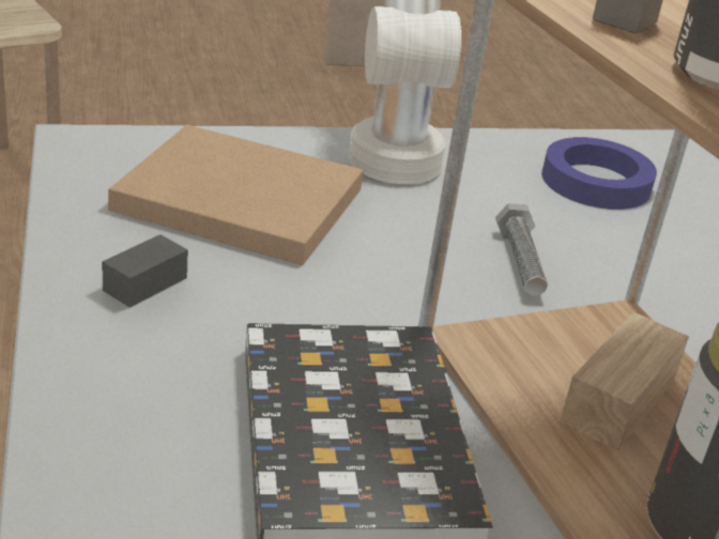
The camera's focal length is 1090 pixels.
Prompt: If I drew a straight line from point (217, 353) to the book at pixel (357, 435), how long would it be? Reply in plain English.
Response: A straight line from point (217, 353) to the book at pixel (357, 435) would be 15.1 cm long.

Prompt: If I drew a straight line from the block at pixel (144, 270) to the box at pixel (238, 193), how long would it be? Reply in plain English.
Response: A straight line from the block at pixel (144, 270) to the box at pixel (238, 193) would be 15.9 cm long.

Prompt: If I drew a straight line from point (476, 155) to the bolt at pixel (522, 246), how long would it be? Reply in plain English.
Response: A straight line from point (476, 155) to the bolt at pixel (522, 246) would be 22.0 cm long.

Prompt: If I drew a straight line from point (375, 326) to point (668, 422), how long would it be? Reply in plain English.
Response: A straight line from point (375, 326) to point (668, 422) would be 22.2 cm long.

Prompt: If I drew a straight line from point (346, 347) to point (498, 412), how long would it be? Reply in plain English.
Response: A straight line from point (346, 347) to point (498, 412) would be 11.8 cm long.

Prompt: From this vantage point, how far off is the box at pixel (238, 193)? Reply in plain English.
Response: In this image, the depth of the box at pixel (238, 193) is roughly 97.2 cm.

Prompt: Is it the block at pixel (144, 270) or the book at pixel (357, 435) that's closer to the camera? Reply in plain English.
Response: Between the block at pixel (144, 270) and the book at pixel (357, 435), the lens is nearest to the book.

